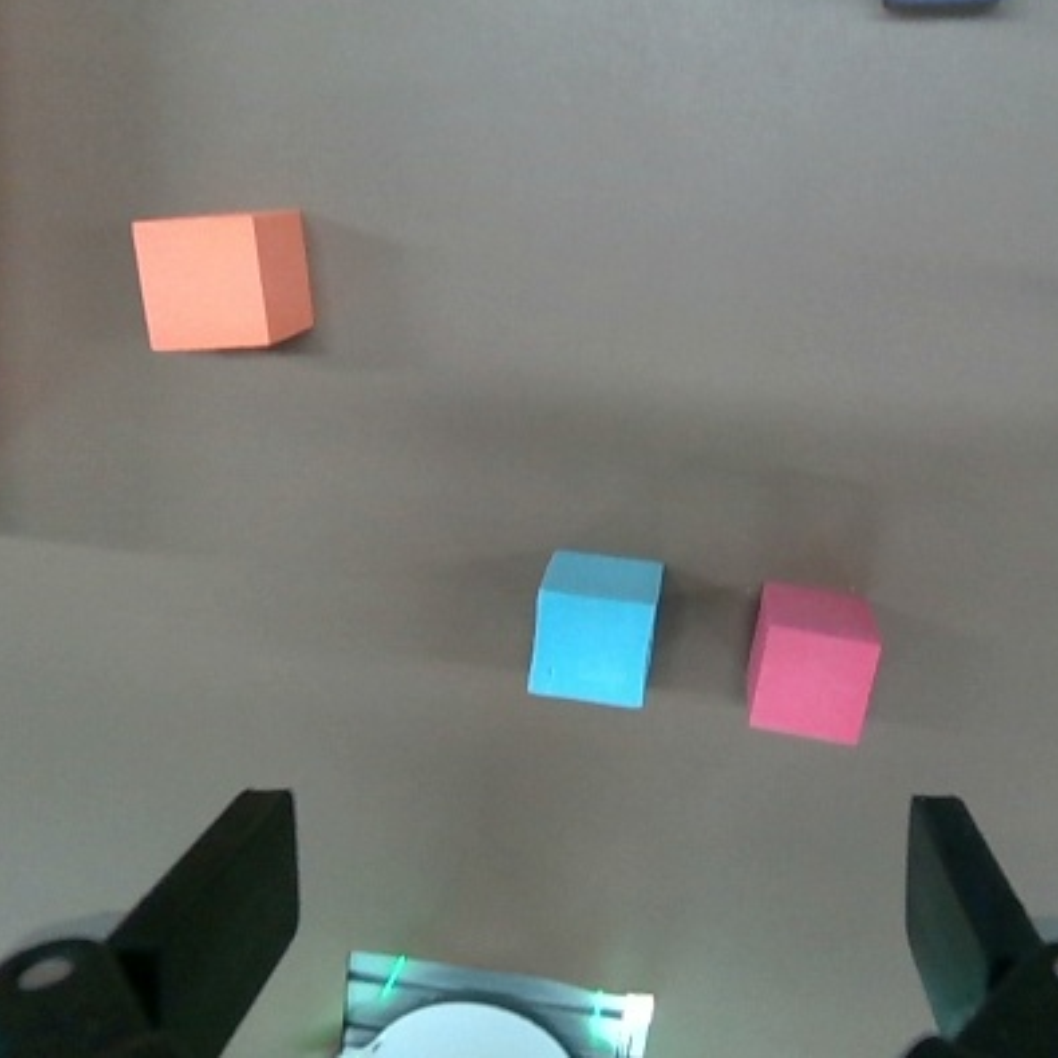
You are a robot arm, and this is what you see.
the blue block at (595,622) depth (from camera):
52.9 centimetres
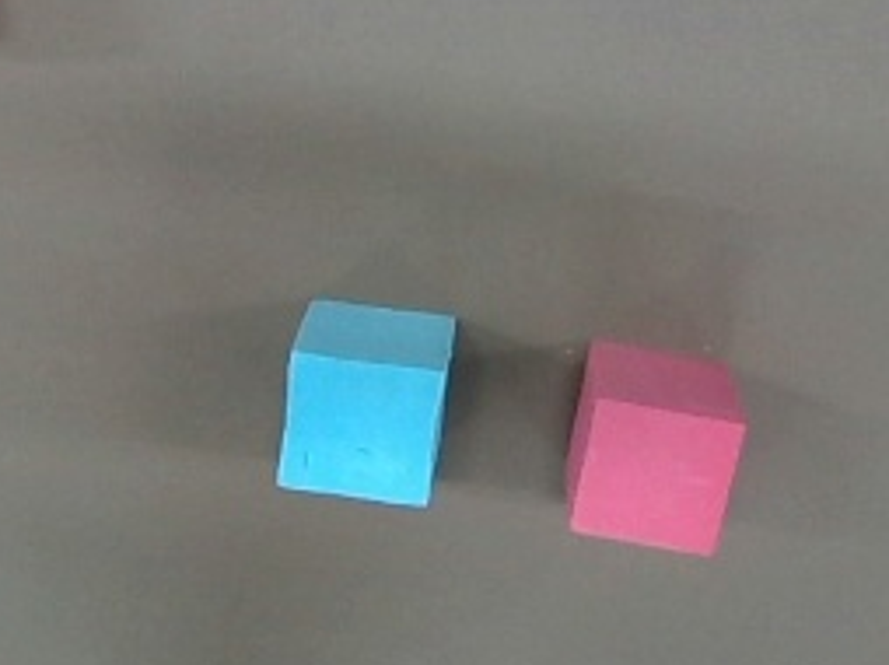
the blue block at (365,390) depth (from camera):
52.2 centimetres
